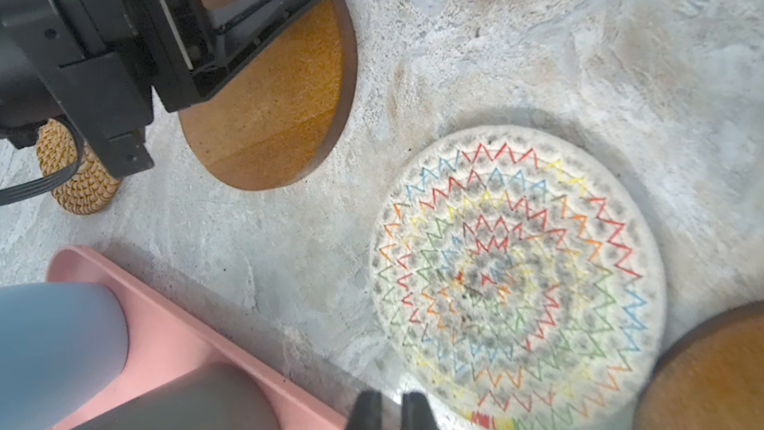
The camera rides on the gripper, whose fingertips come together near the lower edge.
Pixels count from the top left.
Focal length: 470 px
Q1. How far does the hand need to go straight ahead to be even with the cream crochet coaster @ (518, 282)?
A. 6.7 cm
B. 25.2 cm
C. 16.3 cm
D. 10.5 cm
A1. A

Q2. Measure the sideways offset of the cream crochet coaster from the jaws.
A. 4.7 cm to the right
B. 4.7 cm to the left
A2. A

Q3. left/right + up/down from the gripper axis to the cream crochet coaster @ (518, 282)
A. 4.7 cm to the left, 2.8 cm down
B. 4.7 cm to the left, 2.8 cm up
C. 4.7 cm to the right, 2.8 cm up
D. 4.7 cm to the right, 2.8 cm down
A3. D

